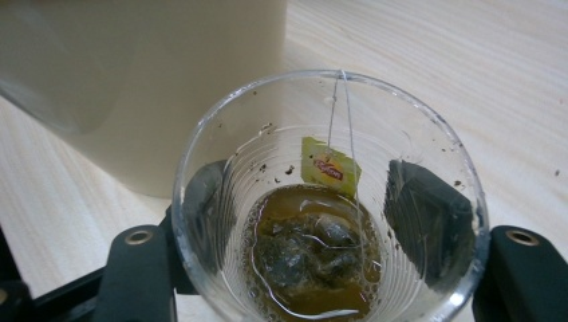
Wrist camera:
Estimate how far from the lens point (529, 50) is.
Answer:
10.0 inches
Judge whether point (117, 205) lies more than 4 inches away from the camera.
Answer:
Yes
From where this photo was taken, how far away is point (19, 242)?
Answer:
6.6 inches
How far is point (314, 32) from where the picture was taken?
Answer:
10.8 inches
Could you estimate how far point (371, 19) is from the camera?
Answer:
11.2 inches
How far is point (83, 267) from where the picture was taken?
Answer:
6.2 inches
